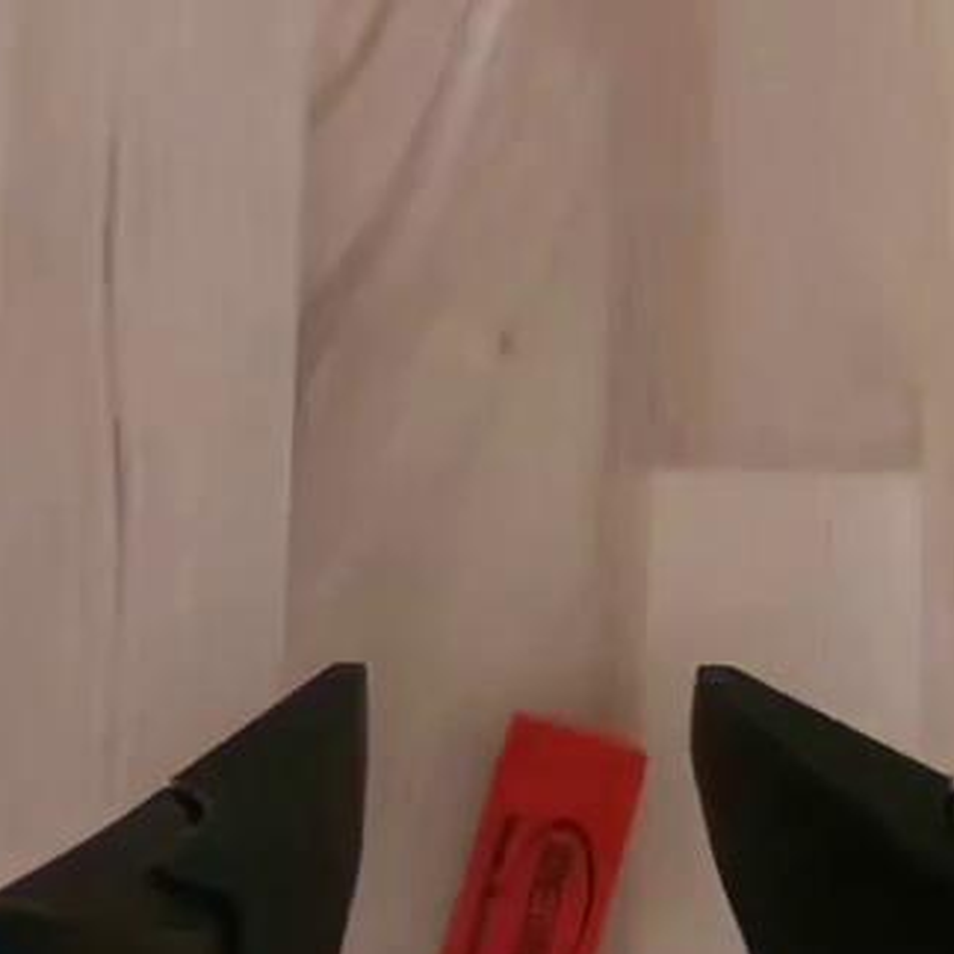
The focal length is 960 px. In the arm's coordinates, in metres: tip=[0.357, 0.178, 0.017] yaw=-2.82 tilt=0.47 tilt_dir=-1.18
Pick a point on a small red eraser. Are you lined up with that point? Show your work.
Small red eraser: pixel (533, 884)
Spot straight below the gripper: (535, 689)
Error right in the image ≈ -0.001 m
Error up in the image ≈ -0.026 m
Image right, in the arm's axes = (cos(yaw), sin(yaw)) = (cos(-2.82), sin(-2.82)) = (-0.949, -0.316)
Image up, in the arm's axes = (-sin(yaw), cos(yaw)) = (0.316, -0.949)
Move = error right × image right + error up × image up = -0.001 × (-0.949, -0.316) + (-0.026) × (0.316, -0.949) = (-0.007, 0.025) m
Target = tip + move = (0.357, 0.178) + (-0.007, 0.025) = (0.350, 0.203) m
Distance to move = √((-0.007)² + 0.025²) = 0.026 m
Lined up (within 0.02 m)? 0.026 ≥ 0.02, so no
